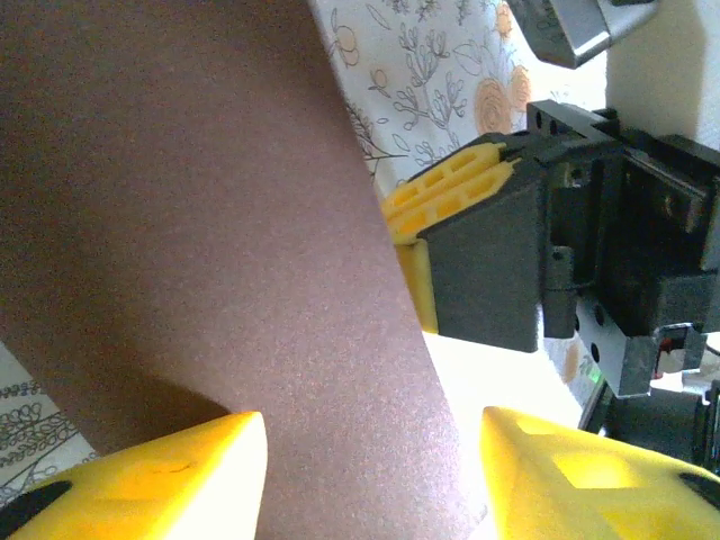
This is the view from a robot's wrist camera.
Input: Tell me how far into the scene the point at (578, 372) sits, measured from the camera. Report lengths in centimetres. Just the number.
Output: 34.3
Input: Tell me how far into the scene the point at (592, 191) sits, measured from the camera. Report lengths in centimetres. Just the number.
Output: 12.4
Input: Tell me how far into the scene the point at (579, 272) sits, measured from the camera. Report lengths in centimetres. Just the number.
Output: 13.7
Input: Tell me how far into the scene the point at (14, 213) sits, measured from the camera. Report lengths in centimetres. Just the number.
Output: 8.6
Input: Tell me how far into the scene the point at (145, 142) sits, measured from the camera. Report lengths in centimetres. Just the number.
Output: 9.4
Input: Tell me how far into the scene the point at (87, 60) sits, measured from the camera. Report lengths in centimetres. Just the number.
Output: 8.8
